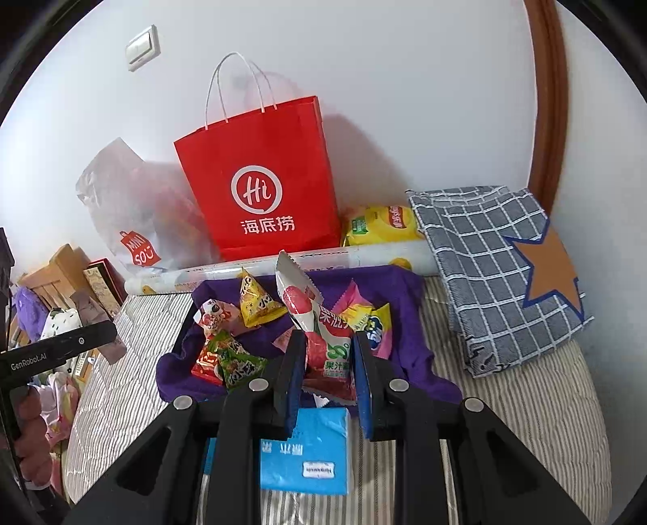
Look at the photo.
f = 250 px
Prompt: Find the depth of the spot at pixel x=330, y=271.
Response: approximately 377 millimetres

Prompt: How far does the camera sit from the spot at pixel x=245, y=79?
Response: approximately 318 millimetres

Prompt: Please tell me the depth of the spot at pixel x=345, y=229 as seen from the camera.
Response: approximately 433 millimetres

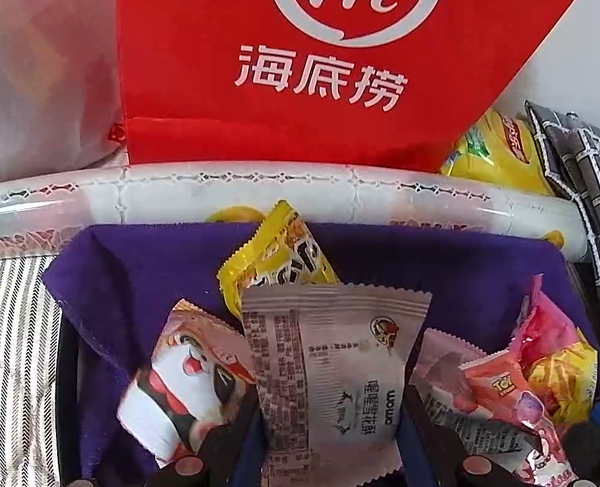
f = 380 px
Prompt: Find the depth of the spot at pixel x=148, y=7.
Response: approximately 146 millimetres

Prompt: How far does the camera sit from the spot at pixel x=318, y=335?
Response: approximately 97 millimetres

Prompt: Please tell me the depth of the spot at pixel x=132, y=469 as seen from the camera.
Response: approximately 134 millimetres

